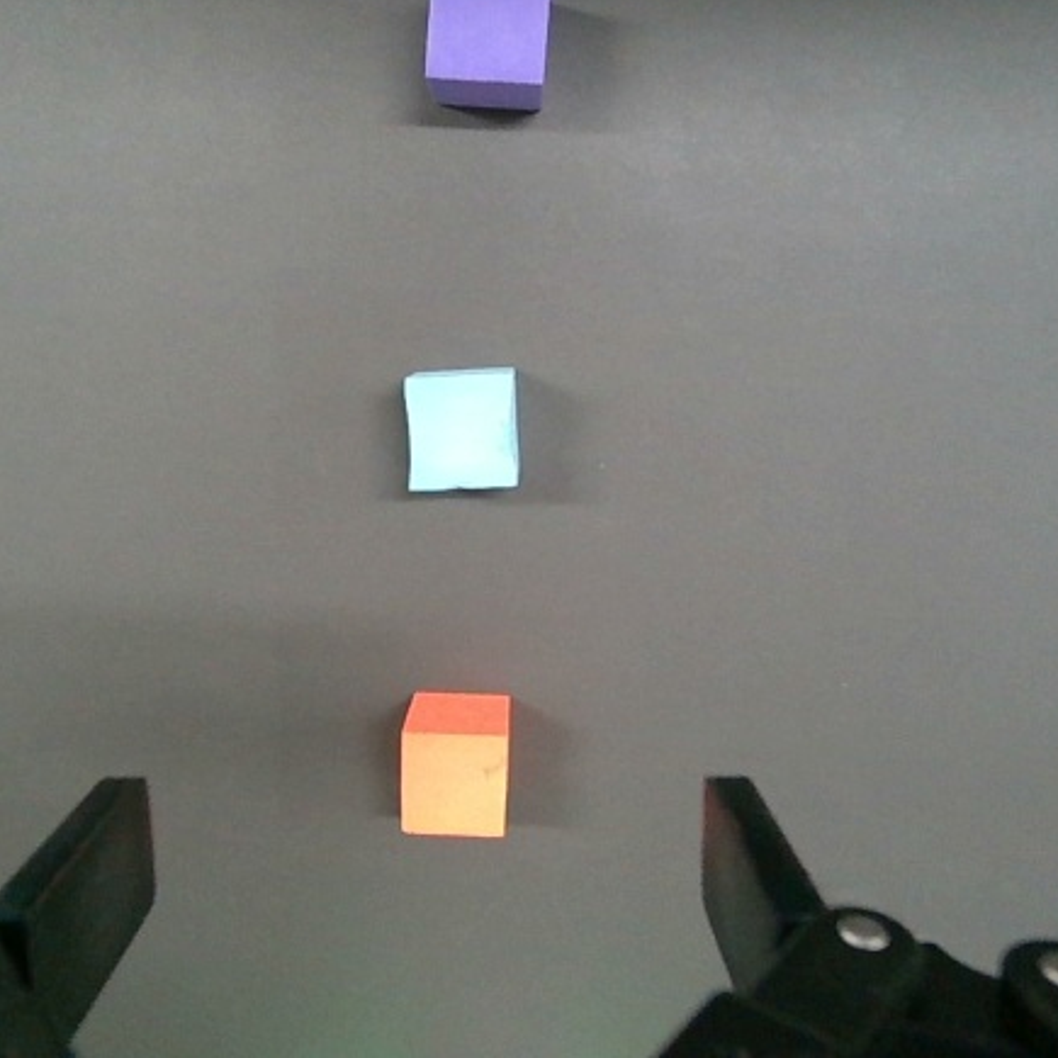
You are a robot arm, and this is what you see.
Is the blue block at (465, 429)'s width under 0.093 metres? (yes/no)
Yes
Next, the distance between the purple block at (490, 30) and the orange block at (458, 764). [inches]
15.7 inches
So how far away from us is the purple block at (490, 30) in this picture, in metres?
0.478 metres
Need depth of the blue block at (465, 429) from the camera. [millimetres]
544 millimetres
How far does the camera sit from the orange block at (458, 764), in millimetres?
543 millimetres
